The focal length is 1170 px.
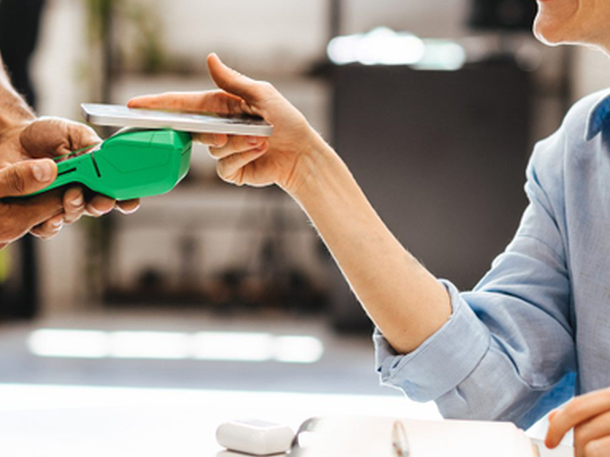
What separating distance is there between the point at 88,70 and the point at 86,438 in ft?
19.1

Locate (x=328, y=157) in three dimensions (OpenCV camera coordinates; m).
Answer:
(0.03, -0.09, 1.42)

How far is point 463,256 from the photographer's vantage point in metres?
5.64

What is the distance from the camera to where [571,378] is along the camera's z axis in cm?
147

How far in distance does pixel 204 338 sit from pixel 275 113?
4556mm

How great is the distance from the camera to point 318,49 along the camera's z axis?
711cm

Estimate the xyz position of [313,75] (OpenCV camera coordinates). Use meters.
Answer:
(0.05, -0.89, 6.79)

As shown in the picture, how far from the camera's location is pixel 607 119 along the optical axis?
145 centimetres

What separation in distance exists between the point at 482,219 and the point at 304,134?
4.32 metres

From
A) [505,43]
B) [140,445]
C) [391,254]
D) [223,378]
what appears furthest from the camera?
[505,43]

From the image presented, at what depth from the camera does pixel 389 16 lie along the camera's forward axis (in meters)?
7.02

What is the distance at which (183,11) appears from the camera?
7.13 meters

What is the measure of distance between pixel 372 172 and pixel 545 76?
5.54 feet

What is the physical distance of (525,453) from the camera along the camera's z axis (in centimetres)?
102

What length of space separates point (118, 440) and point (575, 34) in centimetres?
73

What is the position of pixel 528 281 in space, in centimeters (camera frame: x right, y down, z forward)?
(28, 7, 145)

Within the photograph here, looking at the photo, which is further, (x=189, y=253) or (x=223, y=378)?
(x=189, y=253)

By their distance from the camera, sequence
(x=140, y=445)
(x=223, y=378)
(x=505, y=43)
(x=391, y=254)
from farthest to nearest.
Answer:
(x=505, y=43)
(x=223, y=378)
(x=391, y=254)
(x=140, y=445)

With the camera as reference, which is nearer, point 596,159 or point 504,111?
point 596,159

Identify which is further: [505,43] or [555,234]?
[505,43]

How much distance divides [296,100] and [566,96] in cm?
163

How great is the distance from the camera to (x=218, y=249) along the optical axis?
281 inches

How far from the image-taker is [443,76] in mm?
5598
